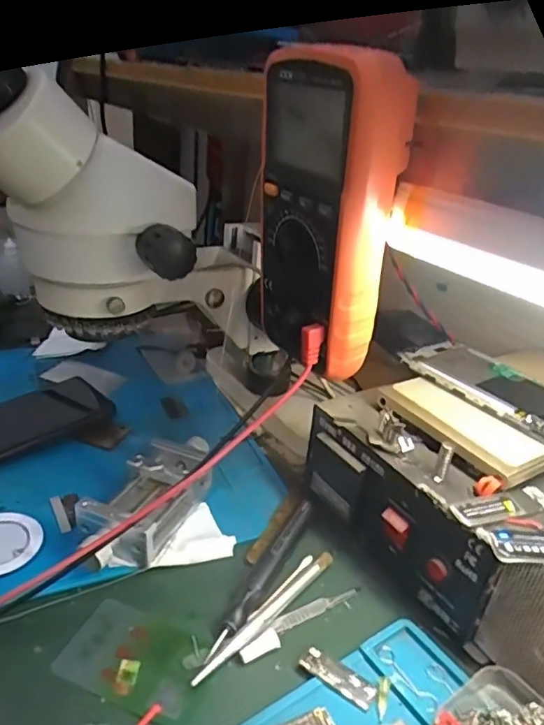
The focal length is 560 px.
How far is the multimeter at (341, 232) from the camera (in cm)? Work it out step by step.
Edge pixels: (347, 45), (328, 379)
True size across the line of sight ≈ 19.4 cm
Size in the image = √((347 − 328)² + (379 − 45)²) = 335 px
Distance from the camera = focal length × true size ÷ size in the image = 560 × 19.4 ÷ 335 = 32.4 cm
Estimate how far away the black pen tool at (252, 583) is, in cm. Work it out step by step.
Edge pixels: (311, 506), (204, 662)
True size across the line of sight ≈ 12.4 cm
Size in the image = √((311 − 204)² + (662 − 506)²) = 189 px
Distance from the camera = focal length × true size ÷ size in the image = 560 × 12.4 ÷ 189 = 36.7 cm
